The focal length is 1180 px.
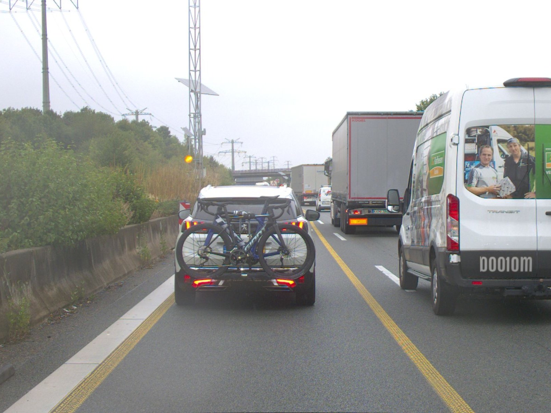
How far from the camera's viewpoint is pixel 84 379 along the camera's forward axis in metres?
9.49

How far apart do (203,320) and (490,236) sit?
344 centimetres

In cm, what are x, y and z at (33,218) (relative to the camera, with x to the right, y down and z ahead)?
(-297, 14, 1451)

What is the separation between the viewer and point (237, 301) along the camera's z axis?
1367 centimetres

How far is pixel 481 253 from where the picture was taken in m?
12.8

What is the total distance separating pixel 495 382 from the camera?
30.6 feet

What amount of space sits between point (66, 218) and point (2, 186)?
0.93 m

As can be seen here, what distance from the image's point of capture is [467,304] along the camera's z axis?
13.4 m

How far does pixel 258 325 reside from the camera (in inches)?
535

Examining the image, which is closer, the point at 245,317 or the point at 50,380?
the point at 50,380

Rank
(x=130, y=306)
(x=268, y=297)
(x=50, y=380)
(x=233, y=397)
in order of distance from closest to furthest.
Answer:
1. (x=233, y=397)
2. (x=50, y=380)
3. (x=268, y=297)
4. (x=130, y=306)

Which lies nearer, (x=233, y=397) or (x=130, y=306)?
(x=233, y=397)

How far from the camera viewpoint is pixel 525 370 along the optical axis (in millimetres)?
9960

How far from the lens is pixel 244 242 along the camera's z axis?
45.6ft

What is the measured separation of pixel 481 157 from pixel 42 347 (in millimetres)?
5085

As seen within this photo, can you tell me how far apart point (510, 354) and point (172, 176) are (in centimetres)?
2637

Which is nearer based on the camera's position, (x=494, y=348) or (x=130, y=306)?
(x=494, y=348)

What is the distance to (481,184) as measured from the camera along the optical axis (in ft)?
42.1

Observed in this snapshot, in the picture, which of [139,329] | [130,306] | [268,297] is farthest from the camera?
[130,306]

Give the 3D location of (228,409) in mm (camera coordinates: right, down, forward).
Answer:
(-324, 1404, 8209)

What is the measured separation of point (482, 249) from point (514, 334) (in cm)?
97

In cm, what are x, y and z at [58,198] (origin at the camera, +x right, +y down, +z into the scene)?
(-270, -10, 1473)

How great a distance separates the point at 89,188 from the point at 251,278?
3473 millimetres
